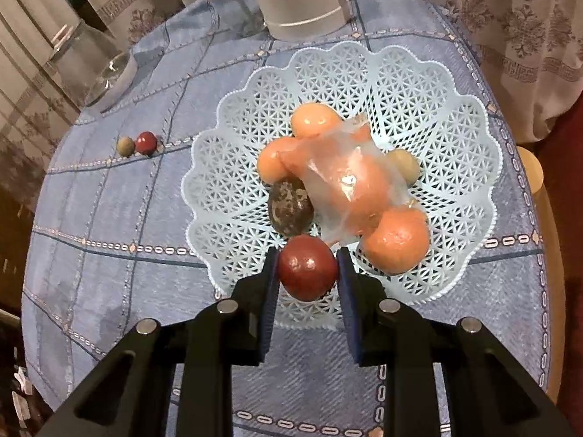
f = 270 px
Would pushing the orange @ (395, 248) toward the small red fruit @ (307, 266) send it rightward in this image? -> No.
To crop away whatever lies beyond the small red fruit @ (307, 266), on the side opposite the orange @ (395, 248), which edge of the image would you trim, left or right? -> Left.
